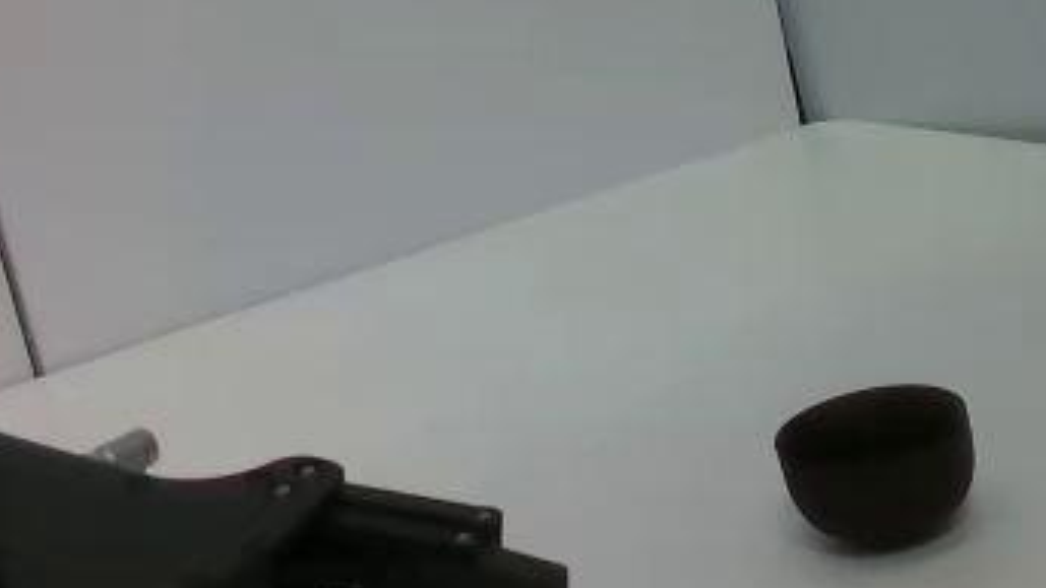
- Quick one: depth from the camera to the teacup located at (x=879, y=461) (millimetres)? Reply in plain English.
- The estimated depth of the teacup located at (x=879, y=461) from the camera is 460 mm.
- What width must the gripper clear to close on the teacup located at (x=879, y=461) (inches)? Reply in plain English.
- The span of the teacup located at (x=879, y=461) from edge to edge is 1.9 in.
